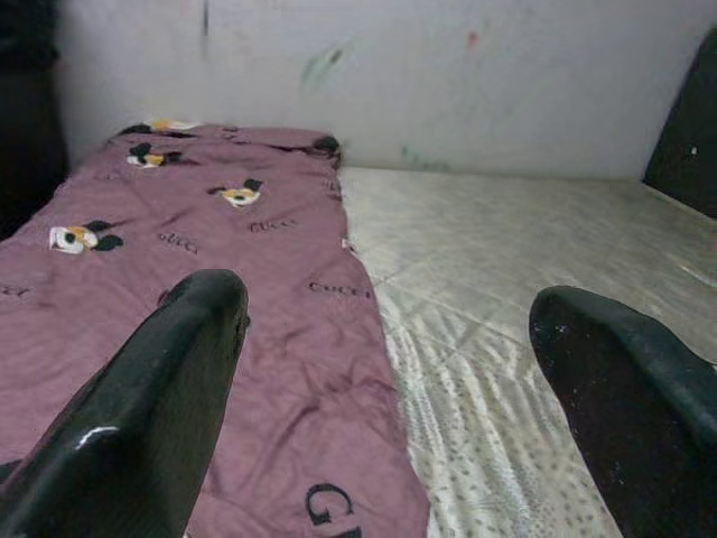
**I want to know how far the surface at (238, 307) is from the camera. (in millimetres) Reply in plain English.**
The camera sees the surface at (238, 307) at a depth of 98 mm.

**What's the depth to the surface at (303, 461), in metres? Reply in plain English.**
The surface at (303, 461) lies at roughly 0.448 m from the camera.

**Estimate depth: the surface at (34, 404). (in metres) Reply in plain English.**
The depth of the surface at (34, 404) is 0.485 m.

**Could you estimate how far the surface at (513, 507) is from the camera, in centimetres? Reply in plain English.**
From where the picture was taken, the surface at (513, 507) is about 45.7 cm away.

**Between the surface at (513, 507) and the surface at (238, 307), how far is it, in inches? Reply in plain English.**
The direct distance between the surface at (238, 307) and the surface at (513, 507) works out to 18.3 in.

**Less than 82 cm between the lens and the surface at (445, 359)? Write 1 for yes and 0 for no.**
1

